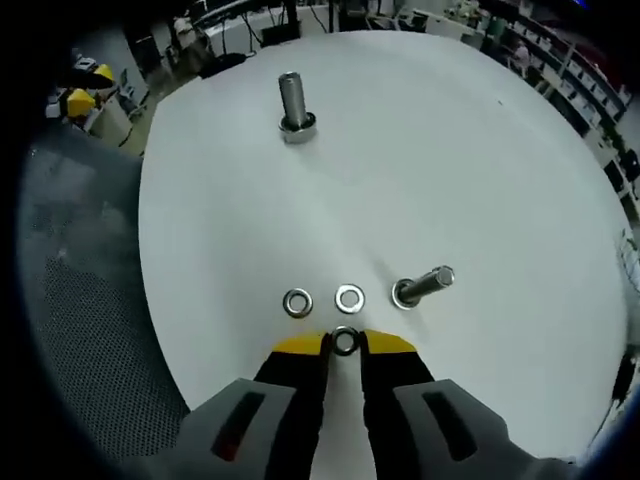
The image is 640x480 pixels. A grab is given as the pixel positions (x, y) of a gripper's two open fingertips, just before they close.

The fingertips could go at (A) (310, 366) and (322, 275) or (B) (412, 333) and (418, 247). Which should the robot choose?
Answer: B

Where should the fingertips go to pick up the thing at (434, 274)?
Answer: [[408, 246], [430, 333]]

